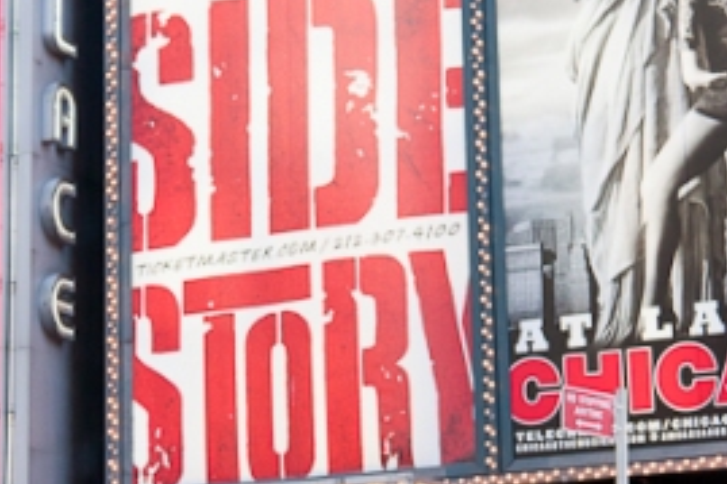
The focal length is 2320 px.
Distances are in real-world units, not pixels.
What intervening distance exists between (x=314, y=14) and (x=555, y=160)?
3.68 metres

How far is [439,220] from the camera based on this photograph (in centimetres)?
2732

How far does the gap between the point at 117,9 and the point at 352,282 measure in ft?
16.3

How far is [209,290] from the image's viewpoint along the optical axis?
1113 inches

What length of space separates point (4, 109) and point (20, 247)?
5.96 ft

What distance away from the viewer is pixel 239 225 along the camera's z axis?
93.0 ft

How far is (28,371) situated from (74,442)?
1433 mm

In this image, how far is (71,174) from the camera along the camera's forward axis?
98.6ft

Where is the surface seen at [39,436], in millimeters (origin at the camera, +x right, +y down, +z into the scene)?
(-4021, 2413, 28695)

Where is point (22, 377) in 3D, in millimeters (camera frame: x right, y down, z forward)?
(-4204, 1668, 28568)

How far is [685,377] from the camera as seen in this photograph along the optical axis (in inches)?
1016

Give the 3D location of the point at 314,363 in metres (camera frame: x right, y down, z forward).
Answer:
(-0.58, 1.44, 27.51)

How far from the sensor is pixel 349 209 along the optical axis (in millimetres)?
27765

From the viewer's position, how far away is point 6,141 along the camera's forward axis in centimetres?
2935

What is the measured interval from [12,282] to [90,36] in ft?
13.0

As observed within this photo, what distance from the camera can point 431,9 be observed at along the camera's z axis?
91.4 feet

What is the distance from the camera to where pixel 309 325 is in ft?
90.7

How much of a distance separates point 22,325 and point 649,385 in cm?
800
